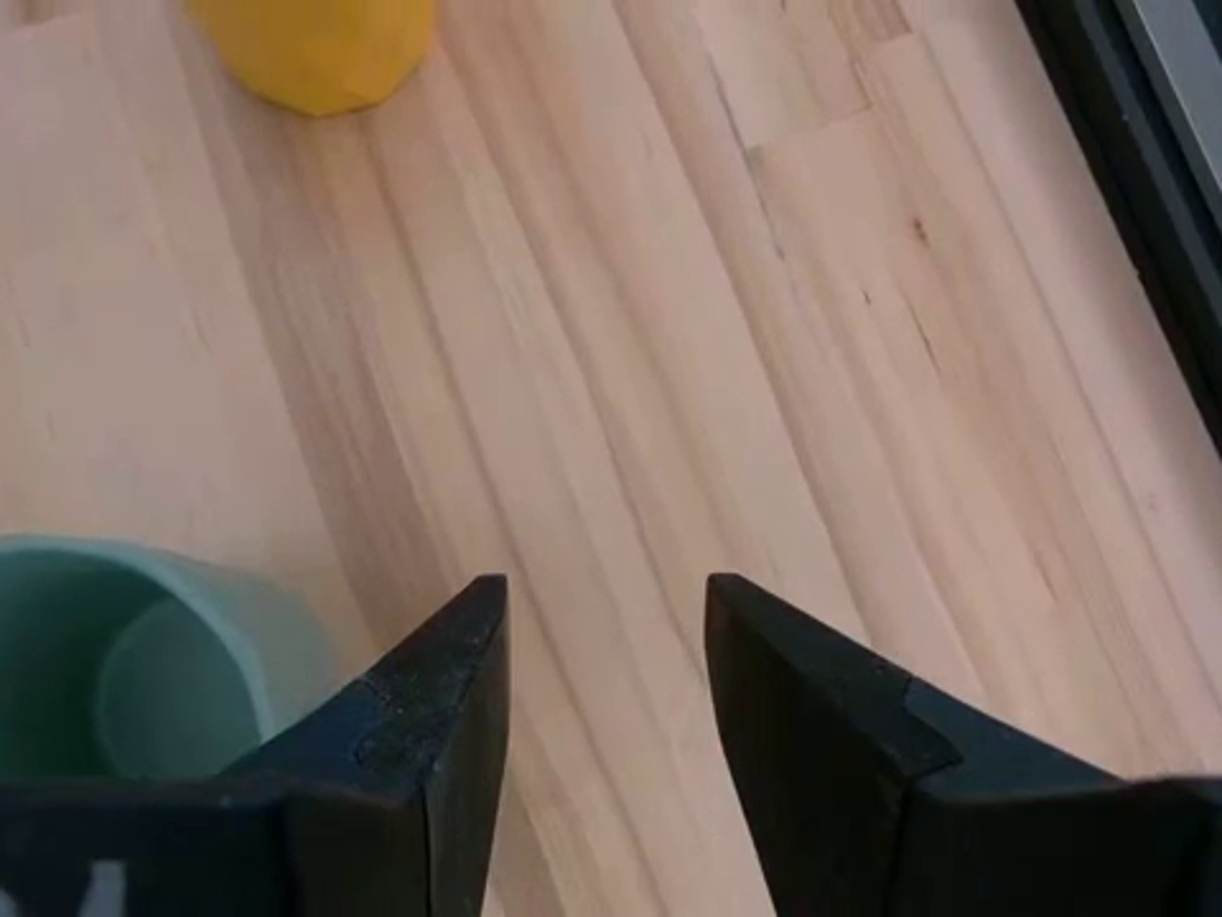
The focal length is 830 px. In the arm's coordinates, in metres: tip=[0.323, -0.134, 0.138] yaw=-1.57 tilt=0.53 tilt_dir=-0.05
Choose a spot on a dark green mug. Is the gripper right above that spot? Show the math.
Dark green mug: at (39, 648)
Going straight down, the gripper lands at: (557, 603)
Offset right in the picture ~ -0.129 m
Offset up in the picture ~ -0.012 m
Picture right, in the arm's axes = (cos(yaw), sin(yaw)) = (cos(-1.57), sin(-1.57)) = (0.001, -1.000)
Picture up, in the arm's axes = (-sin(yaw), cos(yaw)) = (1.000, 0.001)
Move = offset right * picture right + offset up * picture up = -0.129 * (0.001, -1.000) + (-0.012) * (1.000, 0.001) = (-0.012, 0.129) m
New position = tip + move = (0.323, -0.134) + (-0.012, 0.129) = (0.311, -0.005) m
Distance to move = sqrt((-0.012)**2 + 0.129**2) = 0.130 m
Lined up (within 0.02 m)? 0.130 >= 0.02, so no
